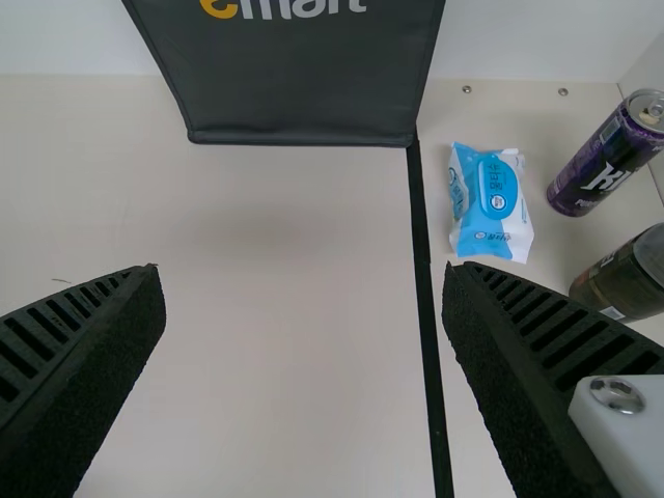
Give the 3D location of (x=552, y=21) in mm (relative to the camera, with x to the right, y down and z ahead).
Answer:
(280, -290, 513)

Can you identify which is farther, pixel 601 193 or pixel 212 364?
pixel 601 193

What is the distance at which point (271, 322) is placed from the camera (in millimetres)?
441

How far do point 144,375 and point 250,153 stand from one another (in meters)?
0.294

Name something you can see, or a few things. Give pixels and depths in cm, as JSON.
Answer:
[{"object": "purple can", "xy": [607, 156], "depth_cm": 40.9}, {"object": "dark jar", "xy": [628, 275], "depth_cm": 36.3}]

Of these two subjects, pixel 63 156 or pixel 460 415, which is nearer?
pixel 460 415

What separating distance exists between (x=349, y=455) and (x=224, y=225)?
287mm

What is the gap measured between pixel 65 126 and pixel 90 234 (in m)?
0.182

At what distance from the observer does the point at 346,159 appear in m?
0.532

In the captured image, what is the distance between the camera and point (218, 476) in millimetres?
378

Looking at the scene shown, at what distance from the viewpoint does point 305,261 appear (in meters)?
0.471

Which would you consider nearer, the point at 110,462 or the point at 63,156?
the point at 110,462

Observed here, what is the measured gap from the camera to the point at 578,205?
1.562 ft

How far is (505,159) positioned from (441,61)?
191 millimetres

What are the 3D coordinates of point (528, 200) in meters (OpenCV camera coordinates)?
(0.247, -0.060, 0.511)

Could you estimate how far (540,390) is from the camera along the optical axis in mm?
69

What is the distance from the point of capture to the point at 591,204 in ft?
1.545

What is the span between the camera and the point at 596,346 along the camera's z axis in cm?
7.5
